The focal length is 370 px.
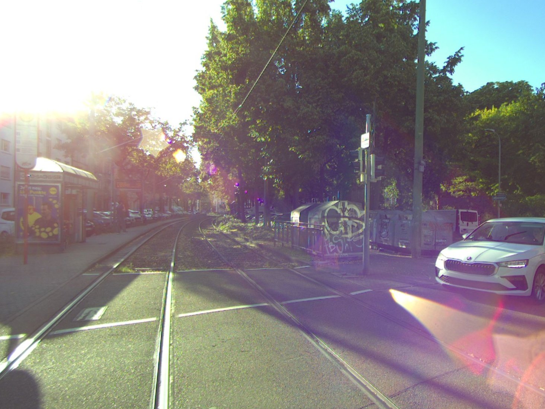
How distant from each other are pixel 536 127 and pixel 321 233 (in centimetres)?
3156

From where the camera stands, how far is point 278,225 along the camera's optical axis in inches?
610

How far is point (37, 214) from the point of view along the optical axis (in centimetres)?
1183

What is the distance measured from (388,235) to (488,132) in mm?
51476

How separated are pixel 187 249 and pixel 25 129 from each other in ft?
21.5

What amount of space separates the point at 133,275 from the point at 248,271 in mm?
2519

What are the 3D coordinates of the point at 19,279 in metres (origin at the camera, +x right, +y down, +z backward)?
(-4.99, 1.43, -7.37)

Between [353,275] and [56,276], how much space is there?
6.19m

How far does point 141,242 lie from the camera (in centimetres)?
1621

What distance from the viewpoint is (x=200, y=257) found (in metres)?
11.8

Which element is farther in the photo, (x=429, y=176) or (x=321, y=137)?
(x=429, y=176)

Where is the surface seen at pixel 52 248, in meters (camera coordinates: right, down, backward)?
(-7.05, 1.35, -11.96)

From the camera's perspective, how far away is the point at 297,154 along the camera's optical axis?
1952 centimetres

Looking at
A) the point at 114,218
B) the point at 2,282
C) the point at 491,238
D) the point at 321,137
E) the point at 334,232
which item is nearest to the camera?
the point at 491,238

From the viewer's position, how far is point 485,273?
633 centimetres

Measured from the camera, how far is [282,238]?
1538 cm

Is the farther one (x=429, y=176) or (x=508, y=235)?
(x=429, y=176)

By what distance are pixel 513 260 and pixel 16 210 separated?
13.3 metres

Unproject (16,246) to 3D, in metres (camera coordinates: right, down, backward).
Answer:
(-8.06, 1.28, -11.77)

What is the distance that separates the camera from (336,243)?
11651mm

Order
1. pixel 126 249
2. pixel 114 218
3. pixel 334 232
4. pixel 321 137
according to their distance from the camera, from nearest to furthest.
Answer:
pixel 334 232
pixel 126 249
pixel 321 137
pixel 114 218

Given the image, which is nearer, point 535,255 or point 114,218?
point 535,255

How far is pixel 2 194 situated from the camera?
4248 cm
